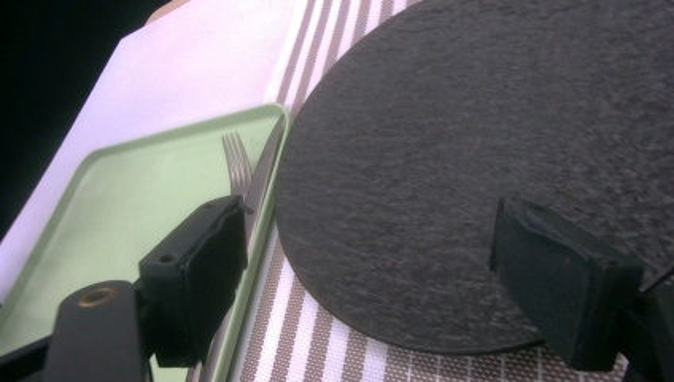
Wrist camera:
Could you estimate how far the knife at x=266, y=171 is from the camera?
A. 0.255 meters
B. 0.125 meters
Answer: A.
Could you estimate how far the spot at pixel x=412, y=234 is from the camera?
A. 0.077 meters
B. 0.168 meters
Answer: B.
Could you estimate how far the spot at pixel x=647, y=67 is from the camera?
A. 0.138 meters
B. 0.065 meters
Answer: A.
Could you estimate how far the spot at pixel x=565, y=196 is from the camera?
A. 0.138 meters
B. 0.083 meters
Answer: A.
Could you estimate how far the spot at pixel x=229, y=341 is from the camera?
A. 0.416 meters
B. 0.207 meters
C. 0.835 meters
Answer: B.
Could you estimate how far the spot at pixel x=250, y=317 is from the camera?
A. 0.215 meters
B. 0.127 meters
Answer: A.
